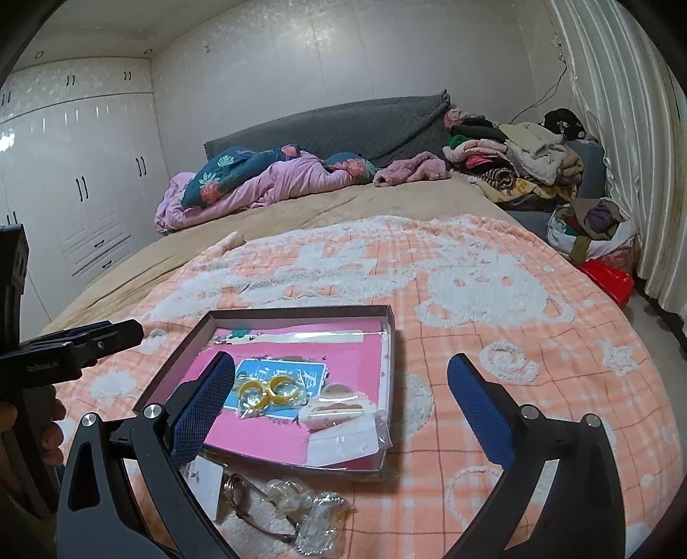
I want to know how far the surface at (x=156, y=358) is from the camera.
Approx. 370 mm.

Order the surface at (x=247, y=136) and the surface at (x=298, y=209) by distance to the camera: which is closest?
The surface at (x=298, y=209).

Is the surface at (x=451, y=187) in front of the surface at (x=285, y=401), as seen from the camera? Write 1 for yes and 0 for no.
0

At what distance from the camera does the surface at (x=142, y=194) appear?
Approx. 2042 mm.

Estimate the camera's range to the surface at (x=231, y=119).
Approx. 2013 mm.

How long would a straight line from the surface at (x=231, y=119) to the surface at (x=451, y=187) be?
Approx. 2122 mm.

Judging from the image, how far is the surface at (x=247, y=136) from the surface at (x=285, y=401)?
Approx. 2342 mm.

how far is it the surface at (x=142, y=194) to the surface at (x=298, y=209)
Approx. 2115 mm.

